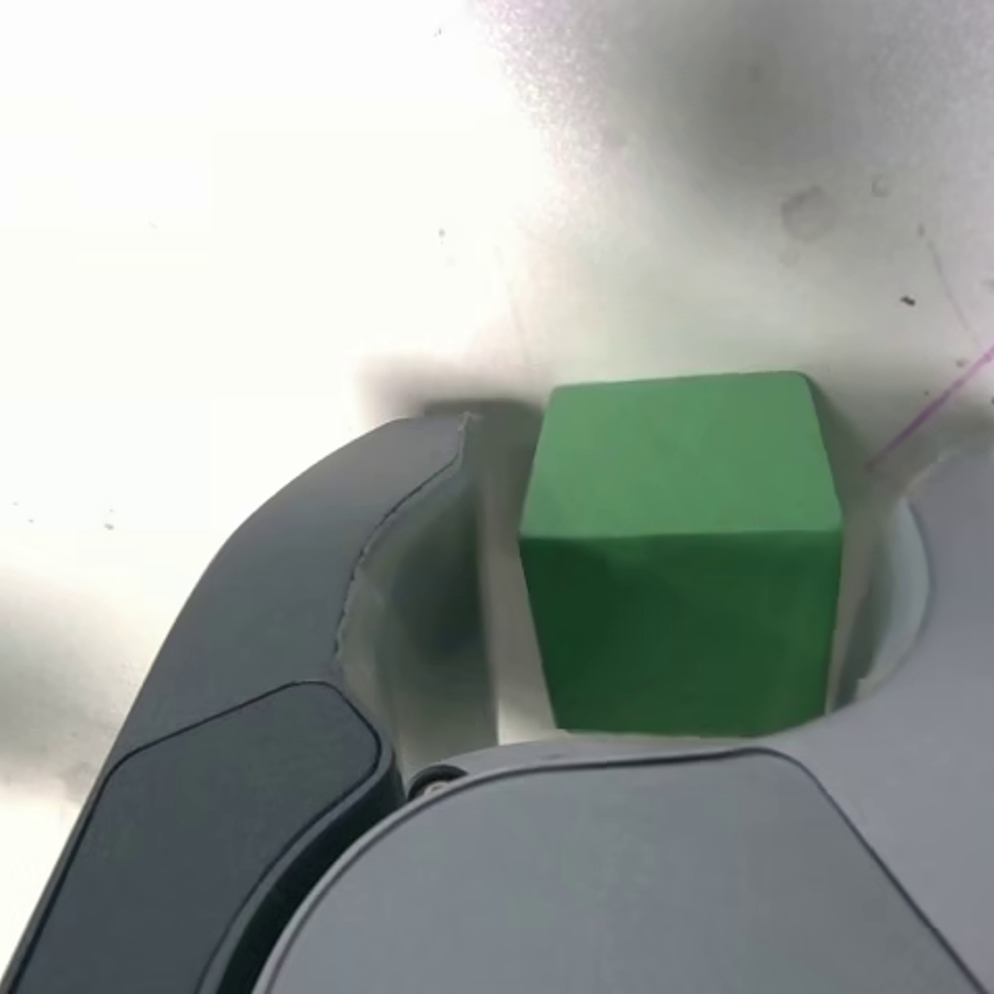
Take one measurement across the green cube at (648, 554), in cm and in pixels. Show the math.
Real span: about 4.0 cm
Opposite edges: (522, 554), (841, 554)
Span in pixels = 841 - 522 = 319 px
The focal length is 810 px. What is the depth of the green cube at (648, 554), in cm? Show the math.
Depth = focal length * real span / span in pixels = 810 * 4.0 / 319 = 10.2 cm
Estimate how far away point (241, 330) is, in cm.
14.1
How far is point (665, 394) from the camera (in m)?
0.125
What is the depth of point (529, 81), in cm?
10.8
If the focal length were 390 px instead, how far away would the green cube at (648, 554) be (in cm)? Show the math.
Depth = focal length * real span / span in pixels = 390 * 4.0 / 319 = 4.9 cm
